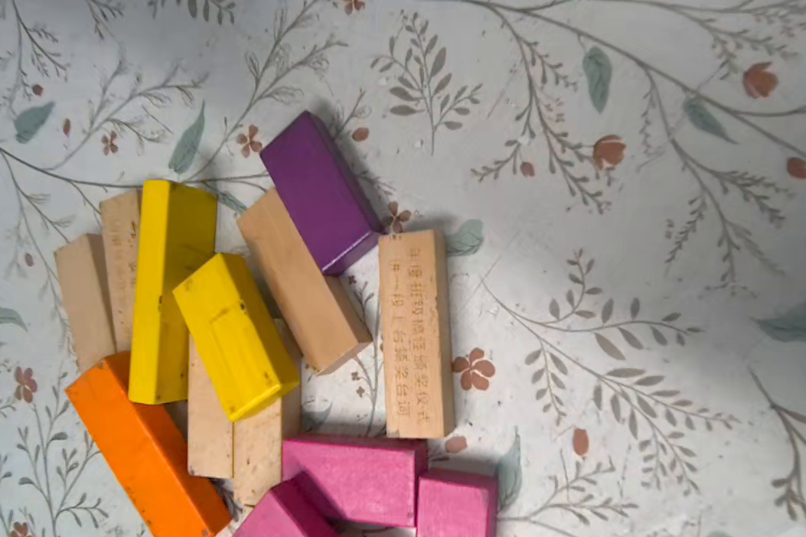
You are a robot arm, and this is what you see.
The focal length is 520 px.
The camera sees the purple block near column 328, row 208 at a depth of 21.4 cm.
The distance between the lens and the plain tan block near column 318, row 310 is 21.6 cm.
In reality, the purple block near column 328, row 208 is 3.2 cm wide.
Tip to tip, the purple block near column 328, row 208 measures about 6.1 cm.
